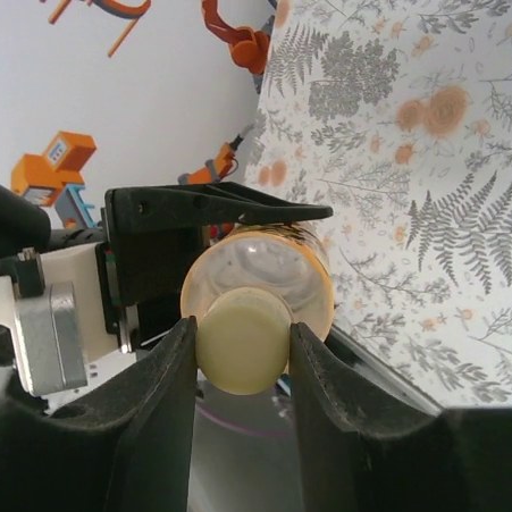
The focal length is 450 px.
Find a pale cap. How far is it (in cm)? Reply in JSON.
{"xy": [243, 338], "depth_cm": 13.7}
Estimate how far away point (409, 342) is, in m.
0.443
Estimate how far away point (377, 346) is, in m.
0.480
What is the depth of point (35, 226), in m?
0.266
